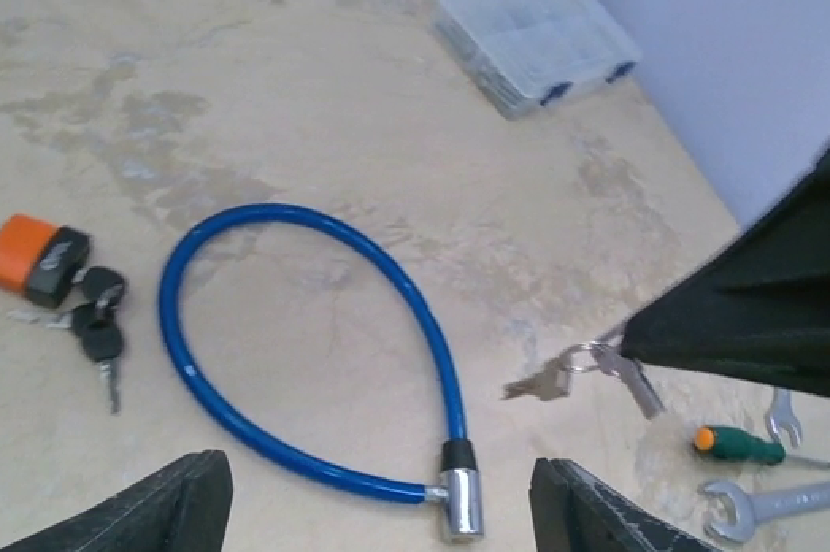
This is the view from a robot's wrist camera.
Q1. Suppose the left side of the image were blacked out. Would the black-headed key near x=99, y=332 be hidden?
A) no
B) yes
A1. B

Q2. A card covers exactly one half of the image, left or right. Which half must it be if the green screwdriver near x=724, y=443 is hidden?
A) right
B) left
A2. A

Q3. Pushed sideways the short way to the frame's border, which border does the black-headed key near x=99, y=332 hit, right or left?
A) left
B) right
A3. A

